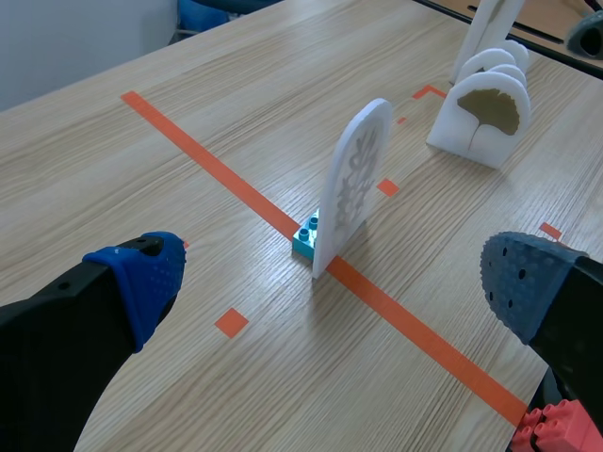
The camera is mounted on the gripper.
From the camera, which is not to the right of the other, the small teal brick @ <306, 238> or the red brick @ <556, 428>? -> the small teal brick
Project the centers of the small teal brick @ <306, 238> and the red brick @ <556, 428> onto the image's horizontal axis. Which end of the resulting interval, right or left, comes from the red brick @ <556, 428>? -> right
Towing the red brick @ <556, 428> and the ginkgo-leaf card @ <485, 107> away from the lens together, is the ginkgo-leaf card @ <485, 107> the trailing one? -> no
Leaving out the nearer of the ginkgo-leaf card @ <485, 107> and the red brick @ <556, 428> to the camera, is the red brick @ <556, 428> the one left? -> no
